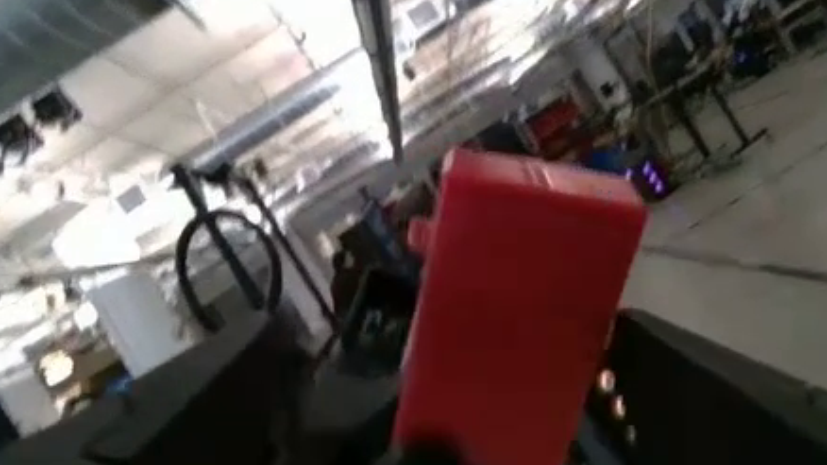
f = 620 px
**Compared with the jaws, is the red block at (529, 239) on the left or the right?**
right

